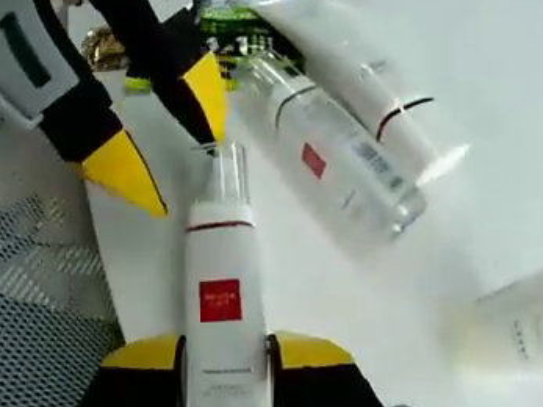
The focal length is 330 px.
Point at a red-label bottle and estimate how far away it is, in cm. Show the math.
Position in the image: (226, 315)
Edge pixels: (184, 293), (259, 290)
Size in the image = sqrt((259 - 184)^2 + (293 - 290)^2) = 75 px
Physical size ≈ 2.7 cm
Depth = focal length * physical size / size in the image = 330 * 2.7 / 75 = 11.9 cm
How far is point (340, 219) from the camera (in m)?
0.154
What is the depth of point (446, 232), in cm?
14.9
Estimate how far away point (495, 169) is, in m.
0.165
